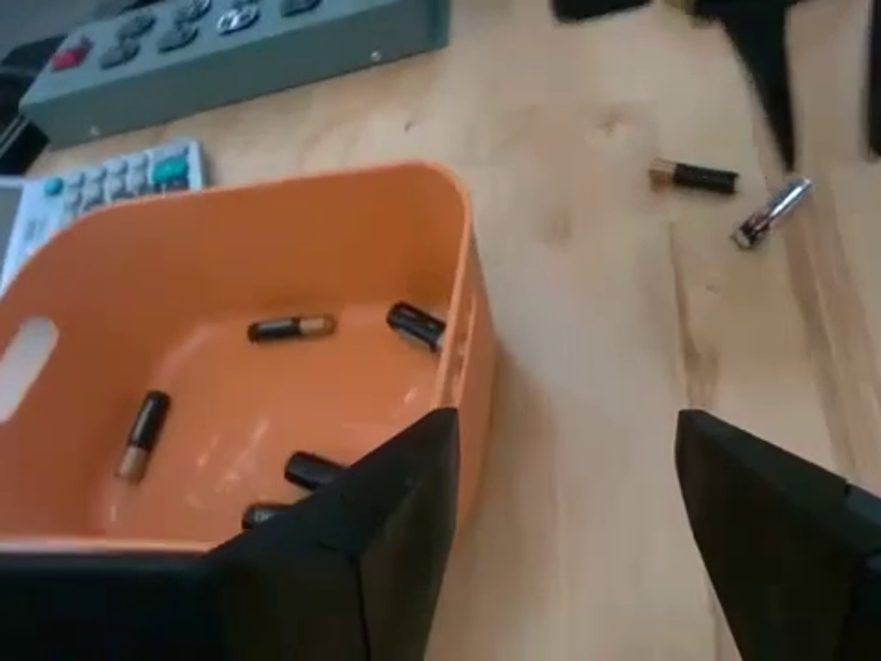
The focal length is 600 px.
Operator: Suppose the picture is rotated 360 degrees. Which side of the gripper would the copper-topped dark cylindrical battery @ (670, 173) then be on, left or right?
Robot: right
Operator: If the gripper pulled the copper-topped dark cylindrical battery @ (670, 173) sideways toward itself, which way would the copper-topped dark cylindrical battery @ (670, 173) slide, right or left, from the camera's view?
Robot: left
